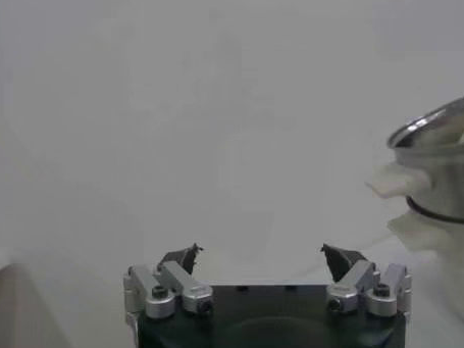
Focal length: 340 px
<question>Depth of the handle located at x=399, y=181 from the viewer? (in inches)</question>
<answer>12.5 inches</answer>
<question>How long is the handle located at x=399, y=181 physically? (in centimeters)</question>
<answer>6.0 centimeters</answer>
